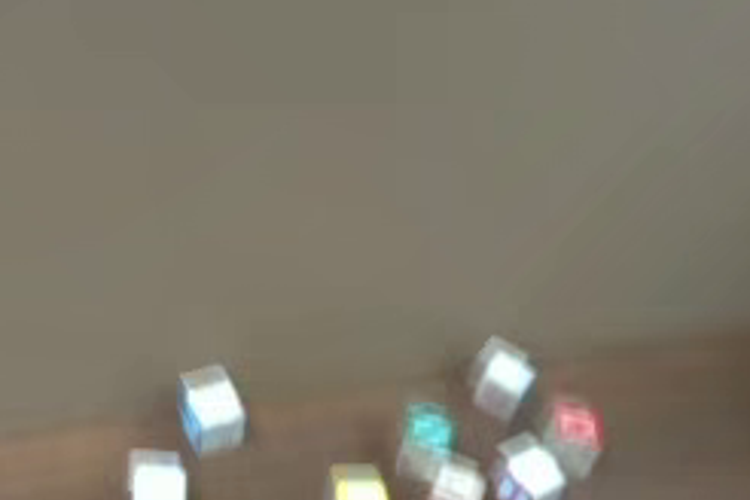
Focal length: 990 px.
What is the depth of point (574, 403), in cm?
72.1
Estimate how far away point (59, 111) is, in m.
0.49
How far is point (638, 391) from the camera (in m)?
0.74
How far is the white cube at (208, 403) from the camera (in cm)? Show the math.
Physical size ≈ 5.4 cm
Edge pixels: (201, 371), (220, 448)
Size in the image = sqrt((220 - 201)^2 + (448 - 371)^2) = 79 px
Distance = focal length * physical size / size in the image = 990 * 5.4 / 79 = 67.7 cm
